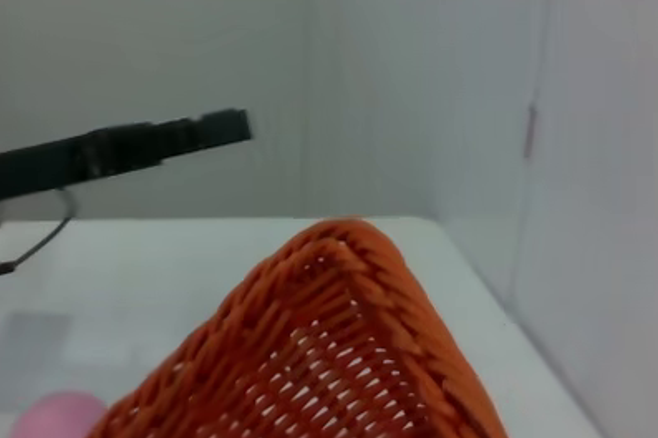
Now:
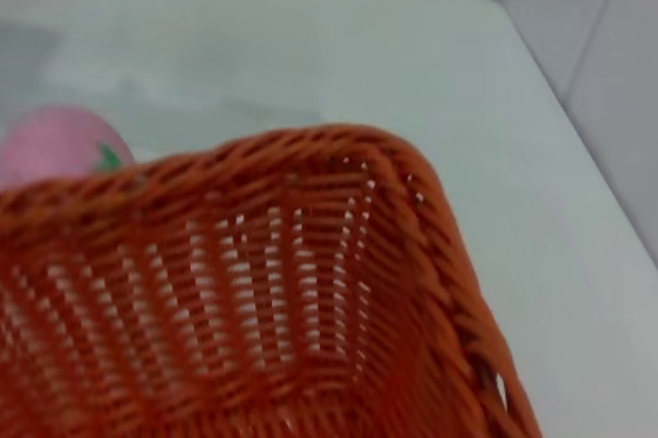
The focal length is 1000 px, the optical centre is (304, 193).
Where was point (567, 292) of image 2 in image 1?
out of view
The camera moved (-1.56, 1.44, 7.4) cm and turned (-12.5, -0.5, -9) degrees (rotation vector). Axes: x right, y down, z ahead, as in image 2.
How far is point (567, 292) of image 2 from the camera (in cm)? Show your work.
Same point in image 1: out of view, so can't triangulate
Estimated depth ≈ 52.6 cm
